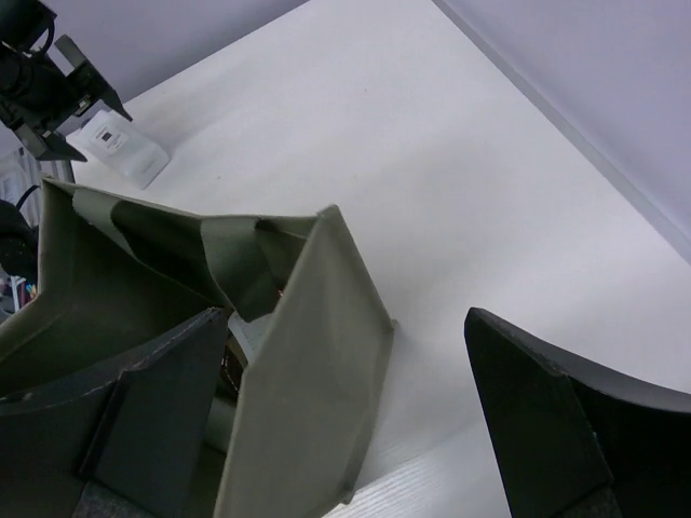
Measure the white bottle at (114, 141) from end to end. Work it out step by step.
True size ≈ 14.5 cm
Opposite edges: (88, 123), (159, 171)
Size in the image = √((159 - 88)² + (171 - 123)²) = 86 px
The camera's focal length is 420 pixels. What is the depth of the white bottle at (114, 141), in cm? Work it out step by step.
Depth = focal length × true size / size in the image = 420 × 14.5 / 86 = 70.8 cm
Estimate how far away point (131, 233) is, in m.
0.310
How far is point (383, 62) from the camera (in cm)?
69.0
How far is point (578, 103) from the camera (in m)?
0.542
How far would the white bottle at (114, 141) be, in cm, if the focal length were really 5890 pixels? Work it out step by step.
Depth = focal length × true size / size in the image = 5890 × 14.5 / 86 = 993.1 cm
